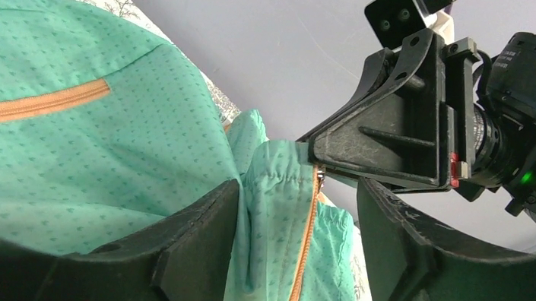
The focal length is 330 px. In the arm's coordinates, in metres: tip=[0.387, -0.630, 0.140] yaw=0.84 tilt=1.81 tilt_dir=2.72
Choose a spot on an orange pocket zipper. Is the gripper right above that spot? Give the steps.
Orange pocket zipper: at (34, 106)
Where the gripper would land: (301, 185)
Gap right in the picture ≈ -0.109 m
Gap up in the picture ≈ 0.047 m
Picture right, in the arm's axes = (cos(yaw), sin(yaw)) = (cos(0.84), sin(0.84)) = (0.667, 0.745)
Picture up, in the arm's axes = (-sin(yaw), cos(yaw)) = (-0.745, 0.667)
Move = gap right * picture right + gap up * picture up = -0.109 * (0.667, 0.745) + 0.047 * (-0.745, 0.667) = (-0.108, -0.050) m
Goal = tip + move = (0.387, -0.630) + (-0.108, -0.050) = (0.279, -0.680) m
Distance to move = sqrt((-0.108)^2 + (-0.050)^2) = 0.119 m
Lined up (within 0.02 m)? 0.119 >= 0.02, so no
